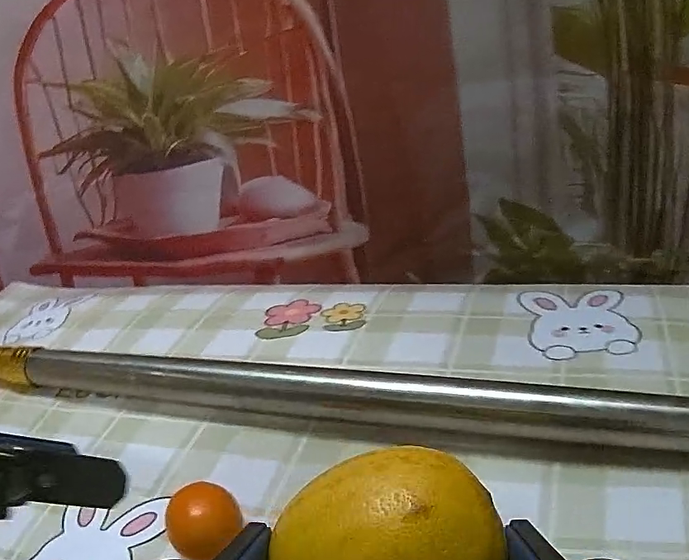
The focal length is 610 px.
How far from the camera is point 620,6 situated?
1.693 ft

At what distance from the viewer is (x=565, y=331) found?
388 mm

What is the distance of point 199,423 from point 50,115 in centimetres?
53.9

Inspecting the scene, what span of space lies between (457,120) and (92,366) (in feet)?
1.39

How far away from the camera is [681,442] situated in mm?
258

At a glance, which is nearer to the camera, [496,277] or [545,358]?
[545,358]

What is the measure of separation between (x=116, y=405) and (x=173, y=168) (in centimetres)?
38.4

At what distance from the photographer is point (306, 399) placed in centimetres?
33.8

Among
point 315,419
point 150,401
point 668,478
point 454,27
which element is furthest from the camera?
point 454,27

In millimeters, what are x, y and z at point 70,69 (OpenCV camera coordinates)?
(-332, -267, 673)

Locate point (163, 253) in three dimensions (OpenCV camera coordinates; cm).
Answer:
(-23.2, -3.9, 77.6)

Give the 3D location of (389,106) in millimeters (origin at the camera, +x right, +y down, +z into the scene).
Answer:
(44, -182, 628)

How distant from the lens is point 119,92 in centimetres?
67.8

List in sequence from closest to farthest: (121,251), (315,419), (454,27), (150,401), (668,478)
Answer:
(668,478), (315,419), (150,401), (454,27), (121,251)

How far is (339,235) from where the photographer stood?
0.71 m

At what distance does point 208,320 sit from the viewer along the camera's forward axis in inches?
19.42

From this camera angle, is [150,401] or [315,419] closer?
[315,419]

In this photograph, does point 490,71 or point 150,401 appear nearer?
point 150,401

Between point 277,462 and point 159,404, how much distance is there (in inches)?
4.50

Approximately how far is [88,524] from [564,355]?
11.87 inches

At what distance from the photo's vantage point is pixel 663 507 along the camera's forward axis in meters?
0.24

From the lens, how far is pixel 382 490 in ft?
0.38

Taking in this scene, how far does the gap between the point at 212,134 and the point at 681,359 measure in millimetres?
540
